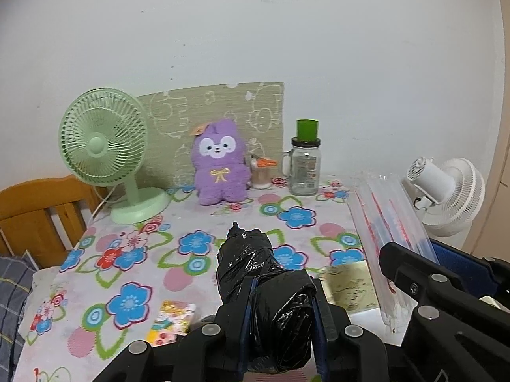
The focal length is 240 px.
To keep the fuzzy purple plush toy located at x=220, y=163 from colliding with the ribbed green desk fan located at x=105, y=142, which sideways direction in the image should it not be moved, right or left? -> left
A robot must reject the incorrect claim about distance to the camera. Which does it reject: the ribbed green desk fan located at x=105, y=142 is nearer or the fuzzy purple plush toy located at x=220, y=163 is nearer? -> the fuzzy purple plush toy is nearer
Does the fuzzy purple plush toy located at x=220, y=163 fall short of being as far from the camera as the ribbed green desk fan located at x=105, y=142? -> no
